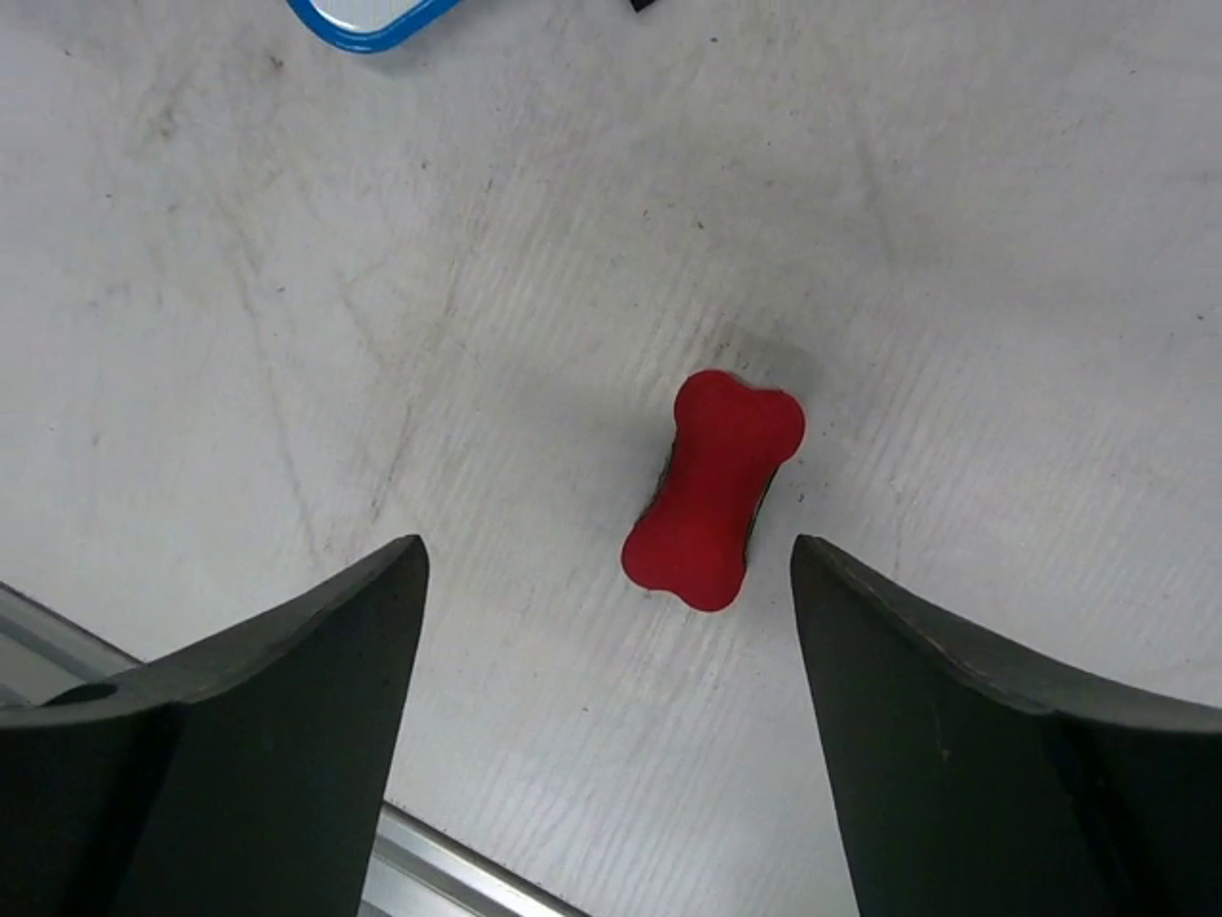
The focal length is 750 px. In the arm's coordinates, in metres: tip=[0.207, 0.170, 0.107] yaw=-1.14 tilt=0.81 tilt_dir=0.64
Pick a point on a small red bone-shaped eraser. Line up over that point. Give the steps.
Small red bone-shaped eraser: at (739, 430)
Going straight down, the gripper lands at: (666, 501)
Gap right in the picture ≈ 0.022 m
Gap up in the picture ≈ 0.022 m
Picture right, in the arm's axes = (cos(yaw), sin(yaw)) = (cos(-1.14), sin(-1.14)) = (0.418, -0.909)
Picture up, in the arm's axes = (-sin(yaw), cos(yaw)) = (0.909, 0.418)
Move = gap right × picture right + gap up × picture up = 0.022 × (0.418, -0.909) + 0.022 × (0.909, 0.418) = (0.029, -0.011) m
Goal = tip + move = (0.207, 0.170) + (0.029, -0.011) = (0.236, 0.159) m
Length of the move = √(0.029² + (-0.011)²) = 0.031 m
Lined up before the move (within 0.02 m)? 0.031 ≥ 0.02, so no
